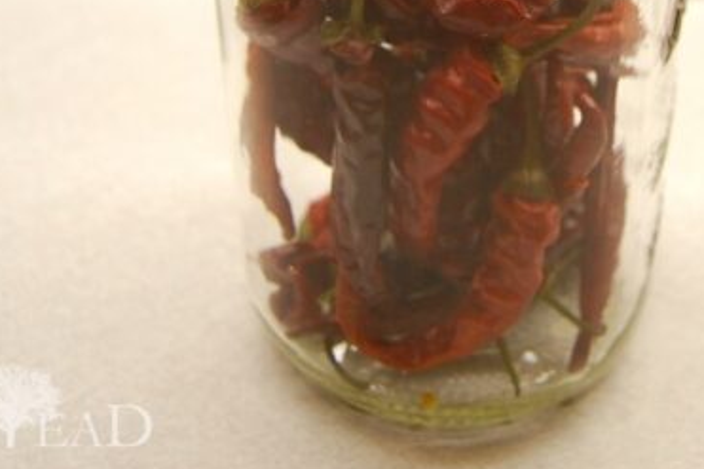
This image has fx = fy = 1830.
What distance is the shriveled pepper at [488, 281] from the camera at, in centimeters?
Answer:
Looks like 36.3 cm.
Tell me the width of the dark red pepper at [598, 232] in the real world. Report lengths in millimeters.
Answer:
Around 8 mm, I'd say.
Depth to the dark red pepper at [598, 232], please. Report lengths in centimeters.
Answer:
Maybe 38.4 cm.
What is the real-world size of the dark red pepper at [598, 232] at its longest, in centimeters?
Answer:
About 6.1 cm.
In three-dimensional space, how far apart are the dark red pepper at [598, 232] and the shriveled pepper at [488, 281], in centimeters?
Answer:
roughly 3.2 cm
